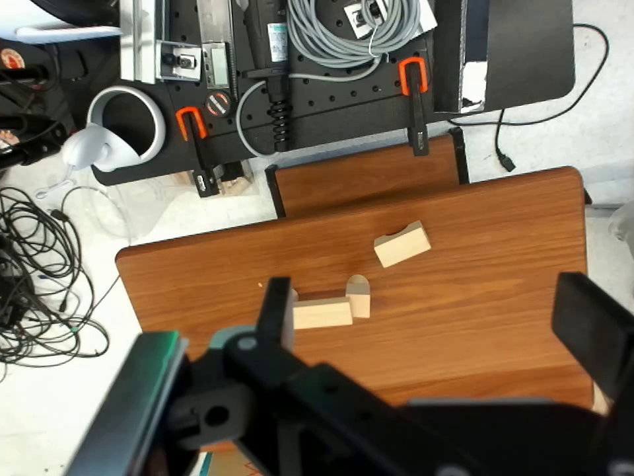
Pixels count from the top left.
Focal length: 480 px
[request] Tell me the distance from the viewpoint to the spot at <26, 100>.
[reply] Close to 65.6 centimeters.
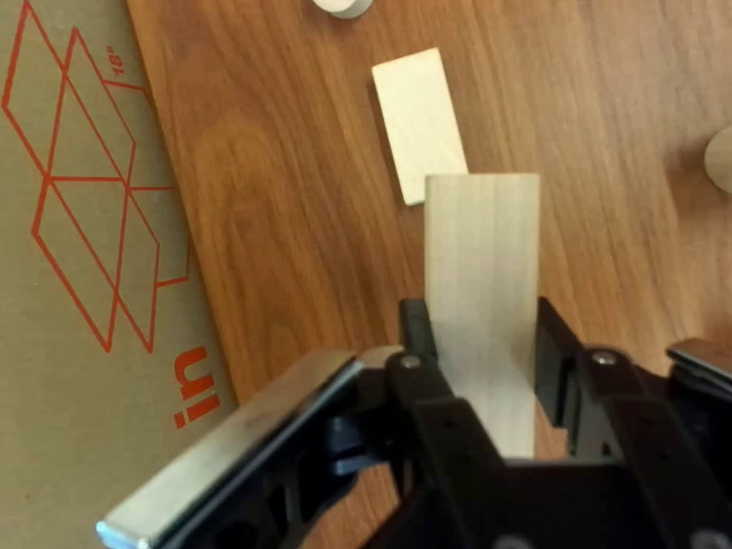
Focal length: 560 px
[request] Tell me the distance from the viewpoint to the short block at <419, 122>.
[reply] Close to 23.8 centimeters.
